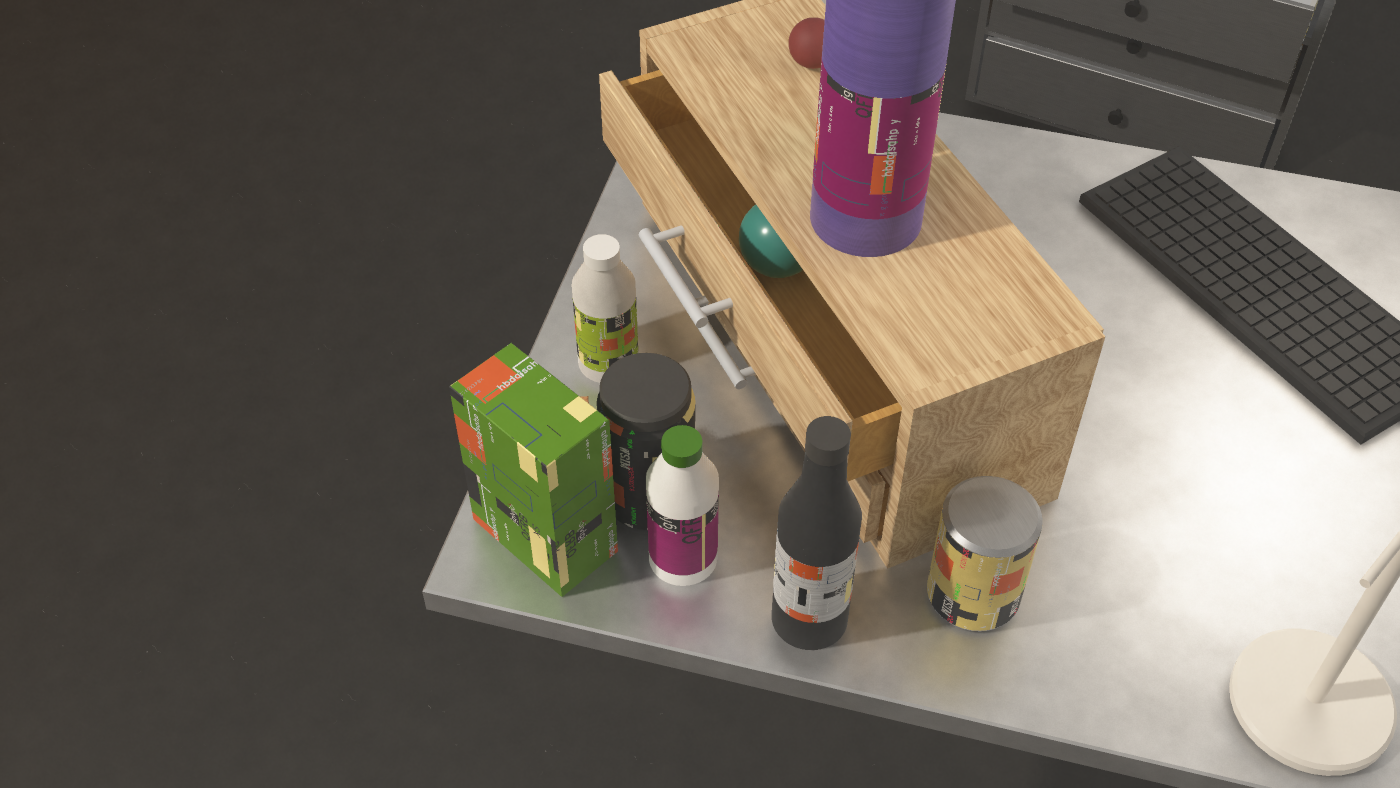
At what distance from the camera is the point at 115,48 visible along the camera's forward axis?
3.205 m

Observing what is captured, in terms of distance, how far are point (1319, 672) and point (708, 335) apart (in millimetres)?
549

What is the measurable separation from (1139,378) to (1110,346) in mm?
43

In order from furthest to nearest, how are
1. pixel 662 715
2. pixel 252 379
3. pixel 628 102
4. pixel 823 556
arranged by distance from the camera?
pixel 252 379, pixel 662 715, pixel 628 102, pixel 823 556

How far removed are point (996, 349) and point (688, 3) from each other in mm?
2297

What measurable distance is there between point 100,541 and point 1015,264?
1.711 m

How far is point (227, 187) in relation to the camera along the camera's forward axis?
2941 mm

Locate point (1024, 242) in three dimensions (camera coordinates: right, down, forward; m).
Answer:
(0.251, -0.117, 1.229)

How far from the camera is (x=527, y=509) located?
3.941 feet

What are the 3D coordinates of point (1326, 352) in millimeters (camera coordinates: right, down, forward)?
(555, -37, 1406)

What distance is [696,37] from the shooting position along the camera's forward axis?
1392mm

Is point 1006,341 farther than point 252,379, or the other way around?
point 252,379

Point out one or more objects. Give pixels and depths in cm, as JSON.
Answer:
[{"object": "can", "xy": [983, 552], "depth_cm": 115.6}, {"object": "ball", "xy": [807, 42], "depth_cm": 133.3}]

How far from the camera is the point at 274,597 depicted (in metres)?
2.367

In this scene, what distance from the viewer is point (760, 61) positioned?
1371 mm

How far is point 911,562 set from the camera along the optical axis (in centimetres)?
127.9

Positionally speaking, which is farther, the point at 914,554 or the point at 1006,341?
the point at 914,554

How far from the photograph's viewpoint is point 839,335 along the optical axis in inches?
50.72
